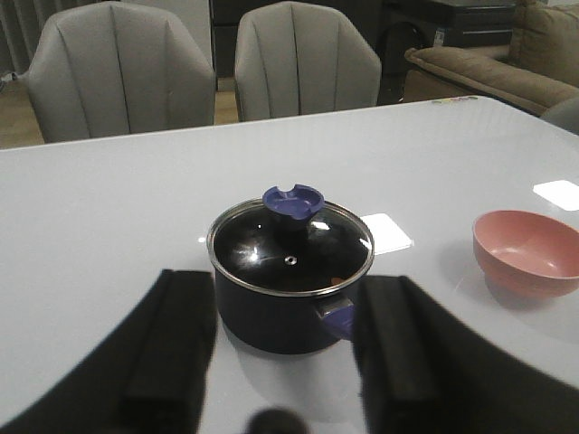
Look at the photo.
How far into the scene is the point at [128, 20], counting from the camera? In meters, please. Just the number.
1.229
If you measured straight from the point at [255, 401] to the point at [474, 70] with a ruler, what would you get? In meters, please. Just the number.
1.563
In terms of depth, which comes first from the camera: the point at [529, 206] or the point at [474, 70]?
point at [529, 206]
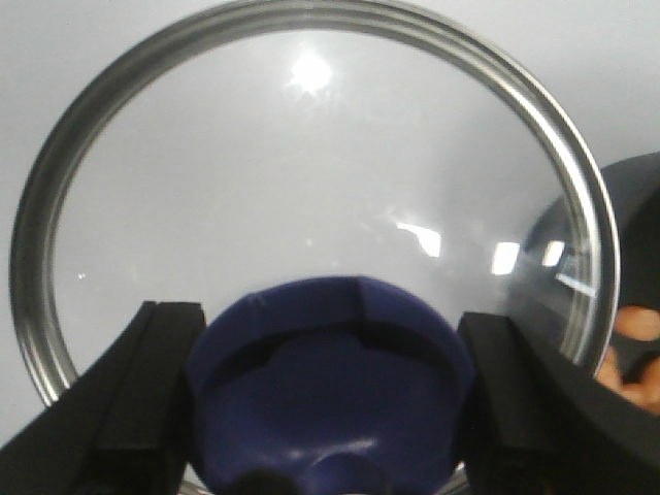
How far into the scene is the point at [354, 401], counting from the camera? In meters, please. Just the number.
0.087
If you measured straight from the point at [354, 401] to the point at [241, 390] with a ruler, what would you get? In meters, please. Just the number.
0.019
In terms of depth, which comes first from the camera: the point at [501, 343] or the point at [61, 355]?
point at [501, 343]
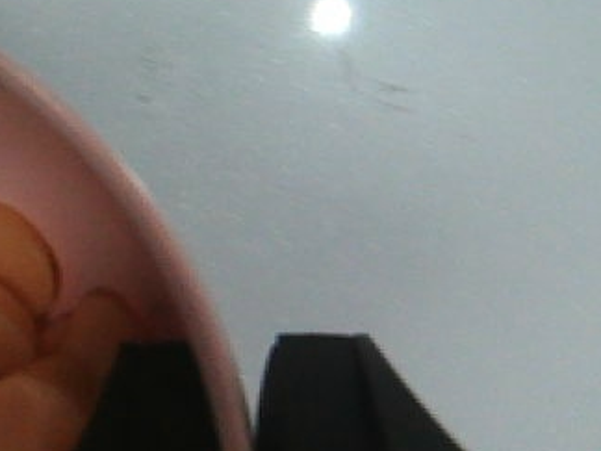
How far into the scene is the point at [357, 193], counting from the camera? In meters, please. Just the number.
0.317
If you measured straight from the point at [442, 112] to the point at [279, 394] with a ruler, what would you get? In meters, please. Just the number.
0.232
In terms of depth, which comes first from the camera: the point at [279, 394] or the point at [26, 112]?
point at [279, 394]
